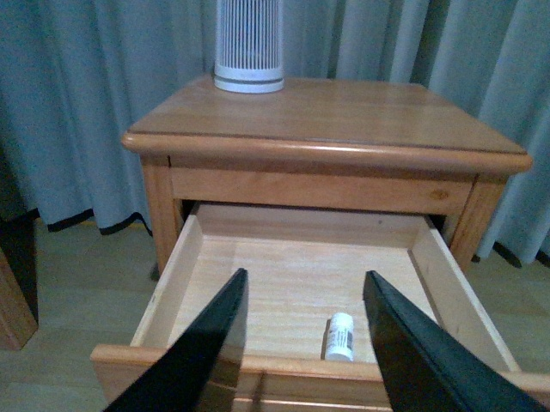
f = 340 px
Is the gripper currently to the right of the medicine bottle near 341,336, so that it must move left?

No

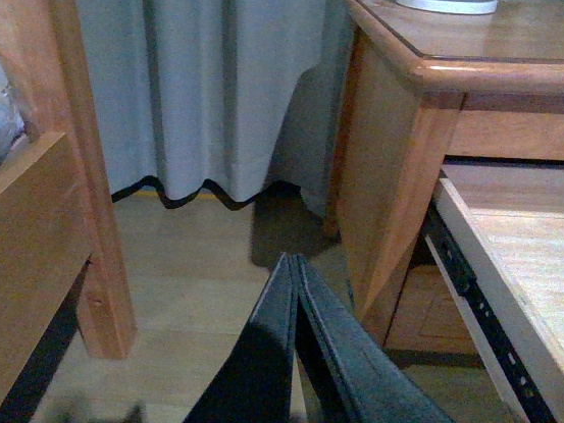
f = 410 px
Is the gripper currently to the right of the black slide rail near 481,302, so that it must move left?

No

